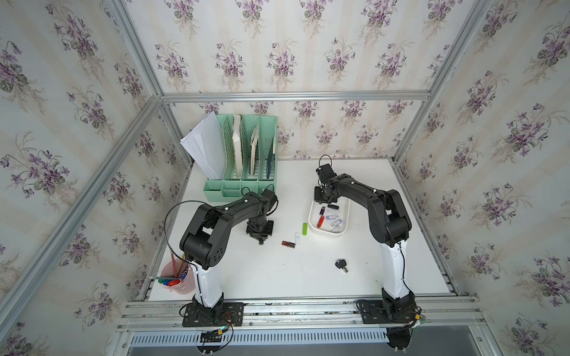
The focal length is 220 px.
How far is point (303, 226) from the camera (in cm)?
97.0
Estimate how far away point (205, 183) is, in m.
1.015
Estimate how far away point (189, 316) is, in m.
0.738
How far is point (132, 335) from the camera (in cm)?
71.0
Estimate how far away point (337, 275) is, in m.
0.842
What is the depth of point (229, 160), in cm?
110.8
